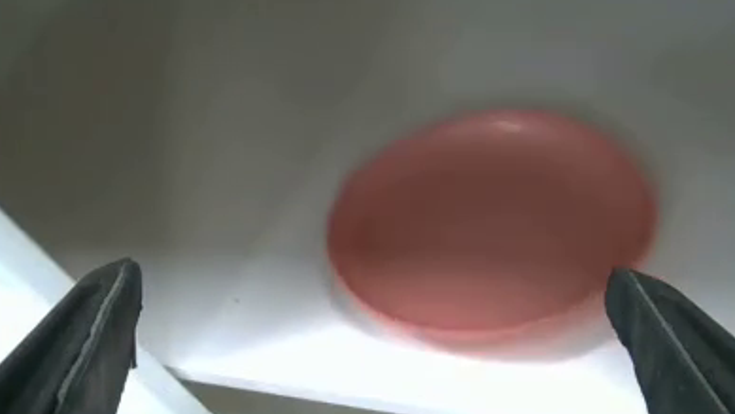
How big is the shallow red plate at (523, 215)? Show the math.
True span ~ 18.3 cm
Opposite edges: (335, 270), (646, 180)
Span in the image = sqrt((646 - 335)**2 + (270 - 180)**2) = 324 px
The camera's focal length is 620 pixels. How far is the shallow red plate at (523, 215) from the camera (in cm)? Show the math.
Distance from the camera = focal length * true span / span in the image = 620 * 18.3 / 324 = 35.0 cm
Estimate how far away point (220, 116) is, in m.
0.54
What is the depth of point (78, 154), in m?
0.55
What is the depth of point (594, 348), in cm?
32.2
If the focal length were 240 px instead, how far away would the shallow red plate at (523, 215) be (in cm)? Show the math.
Distance from the camera = focal length * true span / span in the image = 240 * 18.3 / 324 = 13.6 cm
